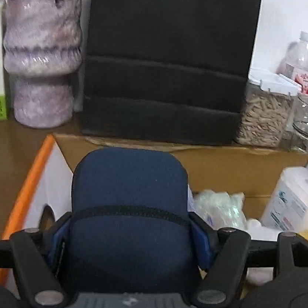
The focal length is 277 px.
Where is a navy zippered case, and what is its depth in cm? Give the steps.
Position in the image: (129, 197)
Edges: (68, 220), (189, 219)
Size in pixels = √((189 - 68)² + (220 - 219)²) = 121 px
Actual size ≈ 5.7 cm
Depth = focal length · actual size / size in pixels = 277 · 5.7 / 121 = 13.0 cm
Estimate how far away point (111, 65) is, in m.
0.404
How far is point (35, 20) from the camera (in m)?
0.356
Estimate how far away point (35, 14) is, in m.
0.352
